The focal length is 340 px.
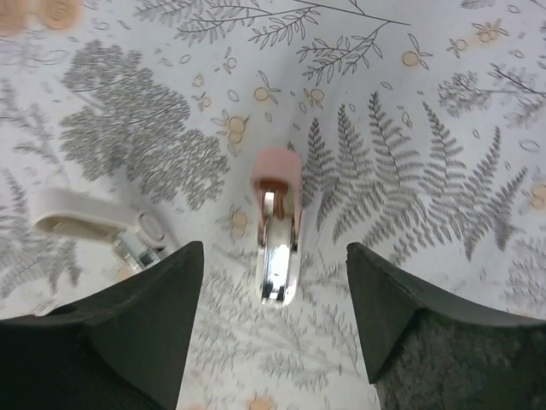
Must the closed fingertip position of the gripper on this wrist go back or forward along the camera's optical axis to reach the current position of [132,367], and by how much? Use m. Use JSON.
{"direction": "back", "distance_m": 0.071}

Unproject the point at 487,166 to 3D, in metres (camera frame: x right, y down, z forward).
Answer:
(0.122, -0.025, 0.191)

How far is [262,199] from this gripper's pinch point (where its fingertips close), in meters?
0.027

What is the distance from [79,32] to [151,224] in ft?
0.439

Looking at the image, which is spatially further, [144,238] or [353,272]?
[144,238]

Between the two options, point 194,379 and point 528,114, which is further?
point 194,379

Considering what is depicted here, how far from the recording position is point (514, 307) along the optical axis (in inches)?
7.88

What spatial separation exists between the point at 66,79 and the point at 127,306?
0.685ft

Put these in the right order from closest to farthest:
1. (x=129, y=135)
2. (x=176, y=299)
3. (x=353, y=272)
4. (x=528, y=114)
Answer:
(x=176, y=299), (x=353, y=272), (x=528, y=114), (x=129, y=135)

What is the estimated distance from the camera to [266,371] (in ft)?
0.753

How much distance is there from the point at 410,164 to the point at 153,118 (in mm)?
163

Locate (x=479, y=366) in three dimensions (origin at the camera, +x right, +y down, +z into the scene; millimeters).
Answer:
(33, 26, 54)

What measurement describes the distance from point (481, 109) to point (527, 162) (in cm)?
4.0

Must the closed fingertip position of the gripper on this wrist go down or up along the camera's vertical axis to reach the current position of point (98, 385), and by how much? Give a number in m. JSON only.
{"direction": "down", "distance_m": 0.017}

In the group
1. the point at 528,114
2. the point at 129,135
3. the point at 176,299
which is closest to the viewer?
the point at 176,299

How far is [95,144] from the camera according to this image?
0.736 feet

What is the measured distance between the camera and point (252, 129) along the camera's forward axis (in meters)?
0.208

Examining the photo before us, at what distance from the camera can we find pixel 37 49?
221 millimetres

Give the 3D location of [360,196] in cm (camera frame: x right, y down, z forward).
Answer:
(5.2, -0.7, 20.4)

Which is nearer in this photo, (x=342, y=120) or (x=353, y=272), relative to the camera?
(x=353, y=272)

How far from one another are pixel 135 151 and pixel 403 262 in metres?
0.187

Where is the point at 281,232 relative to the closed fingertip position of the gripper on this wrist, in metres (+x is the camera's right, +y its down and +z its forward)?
(0.004, -0.004, 0.049)

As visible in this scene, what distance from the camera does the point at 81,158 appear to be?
0.746 ft

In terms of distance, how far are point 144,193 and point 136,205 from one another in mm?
11

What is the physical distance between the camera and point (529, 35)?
0.180 metres

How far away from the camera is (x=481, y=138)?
19.0 cm

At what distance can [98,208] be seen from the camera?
0.180 meters
